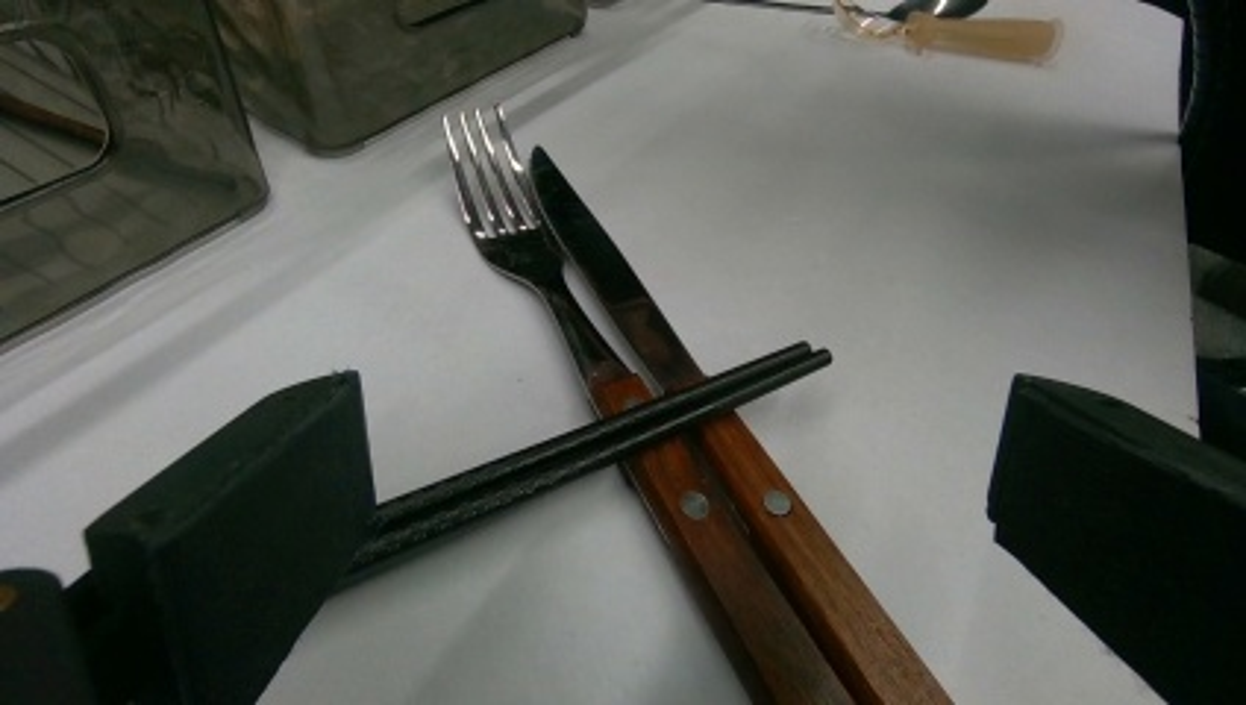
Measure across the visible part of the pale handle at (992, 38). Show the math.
Real size ~ 8.5 cm
Opposite edges: (903, 33), (1058, 43)
Size in the image = sqrt((1058 - 903)**2 + (43 - 33)**2) = 155 px
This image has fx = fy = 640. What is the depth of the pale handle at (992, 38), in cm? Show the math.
Distance = focal length * real size / size in the image = 640 * 8.5 / 155 = 35.1 cm
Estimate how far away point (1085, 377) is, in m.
0.192
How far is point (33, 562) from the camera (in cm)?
11.7
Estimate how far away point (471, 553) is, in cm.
13.1
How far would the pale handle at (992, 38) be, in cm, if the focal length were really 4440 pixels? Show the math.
Distance = focal length * real size / size in the image = 4440 * 8.5 / 155 = 243.5 cm
